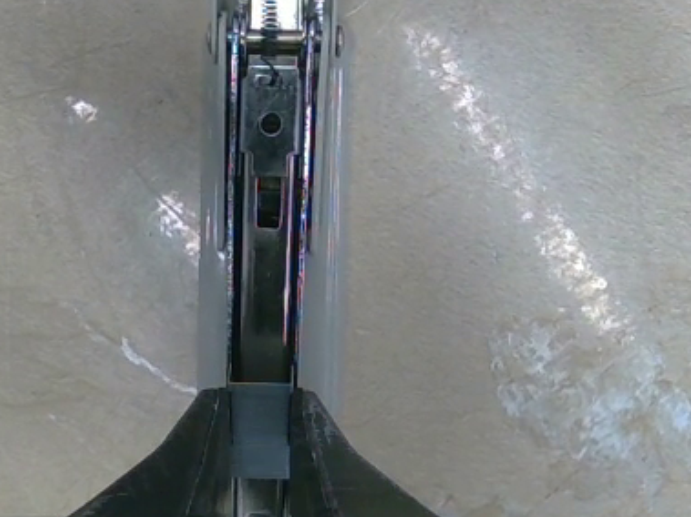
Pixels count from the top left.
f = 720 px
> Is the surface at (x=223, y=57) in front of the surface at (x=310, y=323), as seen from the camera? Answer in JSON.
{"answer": true}
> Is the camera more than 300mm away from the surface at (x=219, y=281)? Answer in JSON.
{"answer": false}
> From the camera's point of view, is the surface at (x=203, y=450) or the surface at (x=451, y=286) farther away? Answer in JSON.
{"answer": "surface at (x=451, y=286)"}
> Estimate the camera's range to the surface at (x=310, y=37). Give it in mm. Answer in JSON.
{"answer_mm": 142}
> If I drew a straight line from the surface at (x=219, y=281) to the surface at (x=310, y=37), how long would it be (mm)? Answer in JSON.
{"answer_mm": 63}
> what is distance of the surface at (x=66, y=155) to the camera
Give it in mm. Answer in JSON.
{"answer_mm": 166}
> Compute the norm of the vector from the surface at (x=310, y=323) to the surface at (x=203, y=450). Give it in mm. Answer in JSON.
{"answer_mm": 78}
